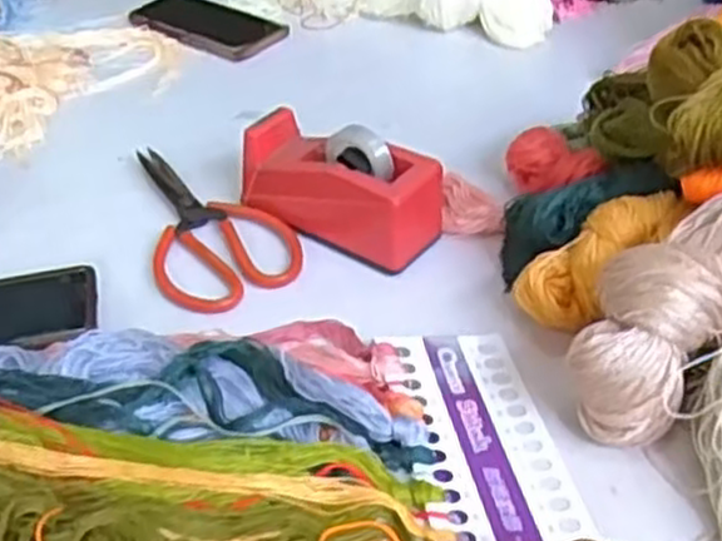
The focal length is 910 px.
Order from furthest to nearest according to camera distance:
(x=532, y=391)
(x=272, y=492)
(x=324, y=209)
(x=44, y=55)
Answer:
(x=44, y=55) → (x=324, y=209) → (x=532, y=391) → (x=272, y=492)

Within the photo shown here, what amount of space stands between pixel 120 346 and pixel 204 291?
0.361 ft

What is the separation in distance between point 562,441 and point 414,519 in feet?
0.354

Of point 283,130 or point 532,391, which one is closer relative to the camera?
point 532,391

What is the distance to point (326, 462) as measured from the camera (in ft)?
1.571

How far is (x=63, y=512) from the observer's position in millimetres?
437

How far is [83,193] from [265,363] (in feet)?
0.925

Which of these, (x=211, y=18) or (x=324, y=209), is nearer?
(x=324, y=209)

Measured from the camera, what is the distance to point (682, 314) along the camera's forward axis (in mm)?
477

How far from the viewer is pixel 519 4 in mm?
893

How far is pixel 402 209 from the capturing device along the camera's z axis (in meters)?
0.597

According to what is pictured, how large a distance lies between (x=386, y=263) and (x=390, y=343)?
0.076 meters

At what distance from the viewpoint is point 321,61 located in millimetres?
877

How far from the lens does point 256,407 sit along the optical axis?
19.71 inches

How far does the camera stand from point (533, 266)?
0.567 m

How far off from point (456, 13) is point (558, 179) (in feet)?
1.005

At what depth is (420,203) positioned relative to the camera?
0.610m

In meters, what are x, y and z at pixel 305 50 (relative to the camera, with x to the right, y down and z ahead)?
(-0.055, -0.218, 0.899)

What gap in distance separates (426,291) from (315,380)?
13.8 centimetres

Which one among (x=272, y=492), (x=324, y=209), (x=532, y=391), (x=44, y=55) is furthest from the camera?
(x=44, y=55)

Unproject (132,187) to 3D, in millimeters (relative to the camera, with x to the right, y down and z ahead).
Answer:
(-181, -66, 716)

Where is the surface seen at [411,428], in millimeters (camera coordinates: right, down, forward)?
(28, 88, 506)

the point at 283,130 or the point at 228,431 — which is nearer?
the point at 228,431
